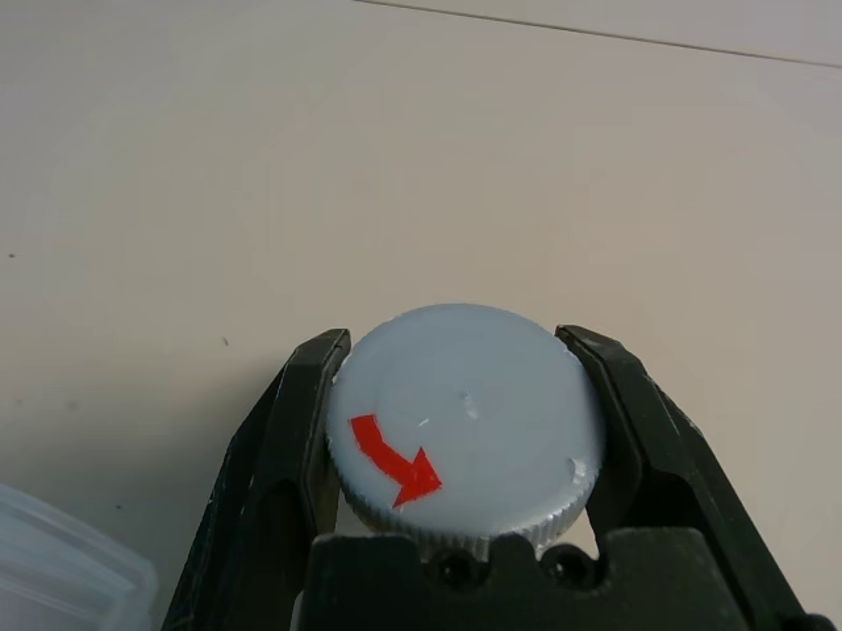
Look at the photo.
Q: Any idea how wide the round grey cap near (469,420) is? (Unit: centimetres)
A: approx. 5.1 cm
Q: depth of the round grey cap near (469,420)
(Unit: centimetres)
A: approx. 9.1 cm
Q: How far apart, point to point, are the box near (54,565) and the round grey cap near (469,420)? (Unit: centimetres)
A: approx. 10.5 cm
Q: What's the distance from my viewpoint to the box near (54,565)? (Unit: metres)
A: approx. 0.119 m
